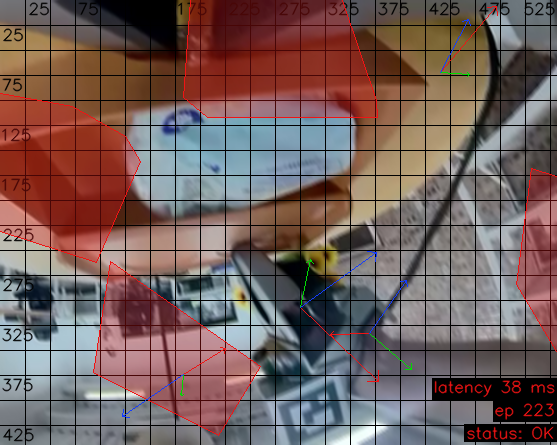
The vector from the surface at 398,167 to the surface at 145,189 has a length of 38.7 centimetres.
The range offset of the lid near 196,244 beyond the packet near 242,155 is 8.0 centimetres.
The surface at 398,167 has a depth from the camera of 39.4 centimetres.
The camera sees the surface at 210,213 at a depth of 17.8 centimetres.
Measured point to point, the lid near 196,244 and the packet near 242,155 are 11.0 centimetres apart.
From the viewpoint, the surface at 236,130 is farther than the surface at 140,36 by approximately 5.7 centimetres.
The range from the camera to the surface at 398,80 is 10.8 centimetres.
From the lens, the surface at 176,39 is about 7.8 centimetres away.
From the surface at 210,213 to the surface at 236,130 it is 8.0 centimetres.
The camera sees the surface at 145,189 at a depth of 13.2 centimetres.
